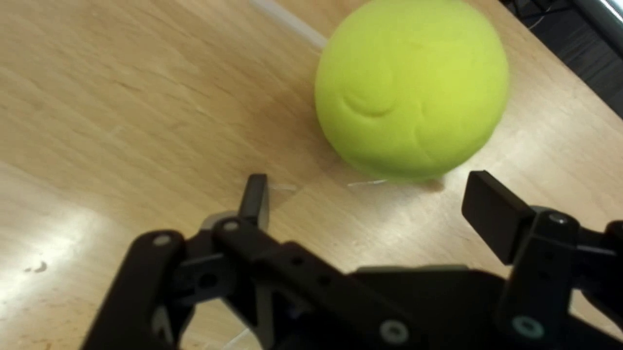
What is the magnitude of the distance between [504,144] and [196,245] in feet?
0.46

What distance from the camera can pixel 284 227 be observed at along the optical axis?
0.16 metres

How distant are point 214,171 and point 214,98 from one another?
3.0cm

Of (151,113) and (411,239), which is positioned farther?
(411,239)

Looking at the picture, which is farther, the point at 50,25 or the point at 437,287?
the point at 50,25

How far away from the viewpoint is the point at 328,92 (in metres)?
0.12

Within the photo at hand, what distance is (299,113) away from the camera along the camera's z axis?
148 millimetres

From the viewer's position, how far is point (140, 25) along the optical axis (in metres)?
0.13

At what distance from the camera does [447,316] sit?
7.9 cm

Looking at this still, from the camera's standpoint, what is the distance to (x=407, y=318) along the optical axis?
0.228 ft

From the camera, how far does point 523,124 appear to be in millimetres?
163

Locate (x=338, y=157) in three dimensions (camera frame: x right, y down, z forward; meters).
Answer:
(0.011, -0.008, 0.156)

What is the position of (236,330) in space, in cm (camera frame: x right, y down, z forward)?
(-3.7, 7.4, 17.2)

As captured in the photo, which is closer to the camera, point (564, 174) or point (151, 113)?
point (151, 113)

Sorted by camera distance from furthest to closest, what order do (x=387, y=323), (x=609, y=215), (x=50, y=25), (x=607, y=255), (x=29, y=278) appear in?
(x=609, y=215) > (x=29, y=278) > (x=50, y=25) > (x=607, y=255) > (x=387, y=323)

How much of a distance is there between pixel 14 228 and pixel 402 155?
6.17 inches

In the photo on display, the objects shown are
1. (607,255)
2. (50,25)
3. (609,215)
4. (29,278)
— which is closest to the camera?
(607,255)

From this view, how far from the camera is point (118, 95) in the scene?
0.14 metres

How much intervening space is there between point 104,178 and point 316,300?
0.371 feet

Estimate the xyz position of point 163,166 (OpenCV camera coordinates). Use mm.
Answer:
(-61, -4, 147)

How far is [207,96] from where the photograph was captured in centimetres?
14.2

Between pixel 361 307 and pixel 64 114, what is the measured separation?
5.24 inches

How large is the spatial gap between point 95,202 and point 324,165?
0.317 feet
